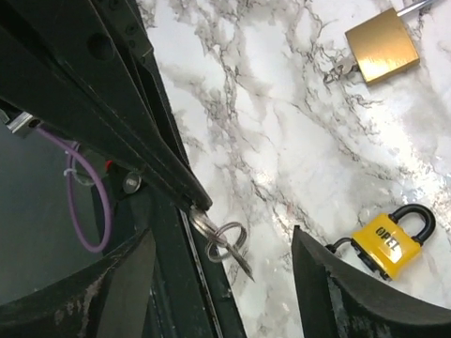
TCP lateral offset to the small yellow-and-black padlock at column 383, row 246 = right: 4.9 inches
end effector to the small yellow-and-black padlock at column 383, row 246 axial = 2.9 inches
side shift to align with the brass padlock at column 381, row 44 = right: 5.8 inches
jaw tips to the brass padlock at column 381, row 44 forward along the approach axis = 10.0 inches
